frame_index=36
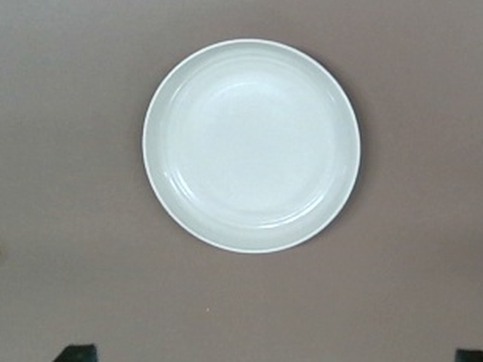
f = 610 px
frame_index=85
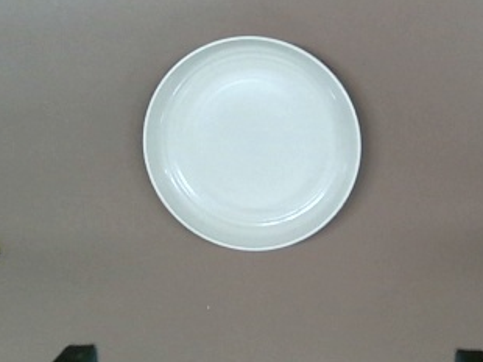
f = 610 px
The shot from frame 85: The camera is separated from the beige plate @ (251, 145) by 56.6 centimeters.
